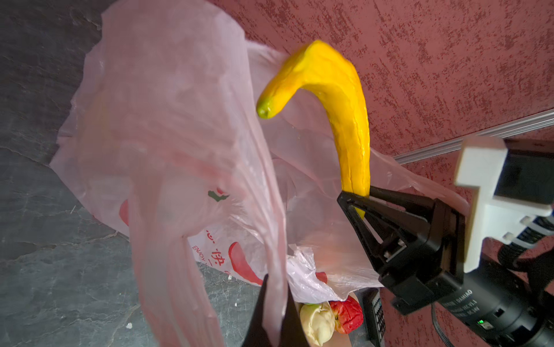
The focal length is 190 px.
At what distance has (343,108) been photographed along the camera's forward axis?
5.78 inches

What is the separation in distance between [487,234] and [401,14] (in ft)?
1.553

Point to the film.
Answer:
(167,135)

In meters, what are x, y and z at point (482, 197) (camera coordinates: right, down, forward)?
(0.141, 0.016, 0.132)

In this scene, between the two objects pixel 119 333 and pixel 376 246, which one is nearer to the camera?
pixel 376 246

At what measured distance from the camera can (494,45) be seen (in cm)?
45.1

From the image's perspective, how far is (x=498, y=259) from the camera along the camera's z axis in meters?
0.159

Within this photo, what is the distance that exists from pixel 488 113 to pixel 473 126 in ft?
0.211

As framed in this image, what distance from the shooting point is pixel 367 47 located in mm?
490

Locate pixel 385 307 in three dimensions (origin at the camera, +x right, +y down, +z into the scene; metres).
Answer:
(0.427, 0.488, 0.750)

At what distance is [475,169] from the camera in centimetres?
13.1

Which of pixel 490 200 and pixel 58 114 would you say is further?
pixel 58 114

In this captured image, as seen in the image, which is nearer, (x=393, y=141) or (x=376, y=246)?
(x=376, y=246)

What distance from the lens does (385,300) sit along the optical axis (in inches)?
29.70

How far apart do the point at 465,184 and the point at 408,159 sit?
33.60 inches

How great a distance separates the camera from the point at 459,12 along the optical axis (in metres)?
0.406

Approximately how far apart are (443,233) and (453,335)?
29.40 inches

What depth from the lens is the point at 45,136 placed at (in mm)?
229
